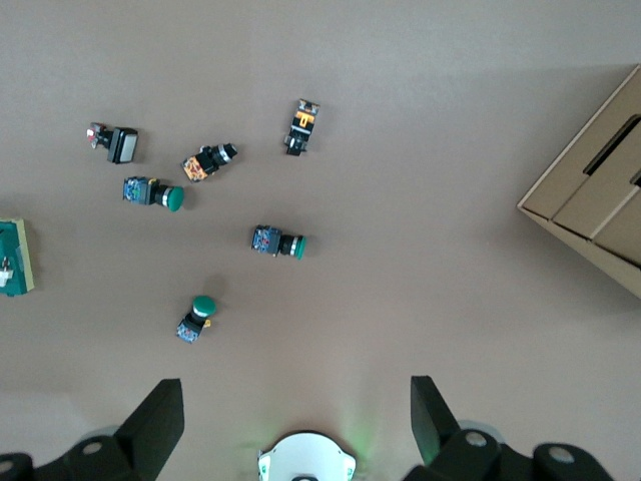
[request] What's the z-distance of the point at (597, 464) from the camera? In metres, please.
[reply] 0.093 metres
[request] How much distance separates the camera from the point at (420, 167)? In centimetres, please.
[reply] 57.4 centimetres
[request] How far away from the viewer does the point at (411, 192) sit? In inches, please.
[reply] 23.1 inches
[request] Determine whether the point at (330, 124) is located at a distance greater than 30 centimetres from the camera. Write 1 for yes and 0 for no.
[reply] 1
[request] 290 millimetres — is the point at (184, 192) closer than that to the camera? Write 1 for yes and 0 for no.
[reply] 0
